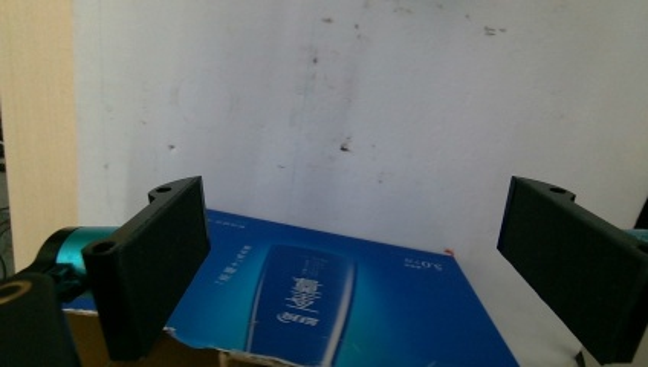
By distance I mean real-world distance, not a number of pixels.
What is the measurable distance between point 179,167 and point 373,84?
18.6 cm

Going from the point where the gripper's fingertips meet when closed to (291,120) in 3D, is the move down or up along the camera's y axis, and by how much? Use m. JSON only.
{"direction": "up", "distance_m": 0.061}

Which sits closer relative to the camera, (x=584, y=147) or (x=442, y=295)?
(x=442, y=295)

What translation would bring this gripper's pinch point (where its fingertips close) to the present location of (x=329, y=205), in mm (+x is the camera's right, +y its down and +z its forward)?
(-5, 12, 182)

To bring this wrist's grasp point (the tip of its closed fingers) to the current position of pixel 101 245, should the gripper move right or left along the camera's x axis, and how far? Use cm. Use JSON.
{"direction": "left", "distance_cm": 5.4}

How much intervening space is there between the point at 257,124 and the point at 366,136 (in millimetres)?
93

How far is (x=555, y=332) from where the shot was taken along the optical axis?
30.8 cm

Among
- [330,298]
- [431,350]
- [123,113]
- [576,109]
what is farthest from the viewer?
[123,113]

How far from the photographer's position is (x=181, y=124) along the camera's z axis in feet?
0.952

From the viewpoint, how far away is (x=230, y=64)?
274 mm

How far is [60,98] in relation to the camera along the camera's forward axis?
307 mm

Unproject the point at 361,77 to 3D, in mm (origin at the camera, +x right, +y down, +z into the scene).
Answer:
(30, -86, 268)

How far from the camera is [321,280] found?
219 millimetres

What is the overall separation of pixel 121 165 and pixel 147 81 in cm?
8.2

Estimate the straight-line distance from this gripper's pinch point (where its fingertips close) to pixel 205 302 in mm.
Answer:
113

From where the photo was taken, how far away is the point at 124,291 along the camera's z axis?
0.212ft

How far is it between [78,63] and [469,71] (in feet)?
1.076

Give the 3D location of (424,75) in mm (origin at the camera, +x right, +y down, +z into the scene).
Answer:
(79, -86, 264)

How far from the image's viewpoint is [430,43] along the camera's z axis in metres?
0.258

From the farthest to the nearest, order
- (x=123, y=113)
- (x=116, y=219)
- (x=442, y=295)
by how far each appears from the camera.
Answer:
(x=116, y=219) > (x=123, y=113) > (x=442, y=295)

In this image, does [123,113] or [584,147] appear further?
[123,113]

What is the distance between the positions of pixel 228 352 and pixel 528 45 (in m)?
0.290

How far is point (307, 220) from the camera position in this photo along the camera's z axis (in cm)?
30.1

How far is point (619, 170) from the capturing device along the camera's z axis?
269mm

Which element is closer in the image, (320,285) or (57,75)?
(320,285)

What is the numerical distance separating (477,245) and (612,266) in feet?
0.800

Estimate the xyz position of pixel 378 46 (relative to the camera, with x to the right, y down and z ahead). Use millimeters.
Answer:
(43, -108, 261)
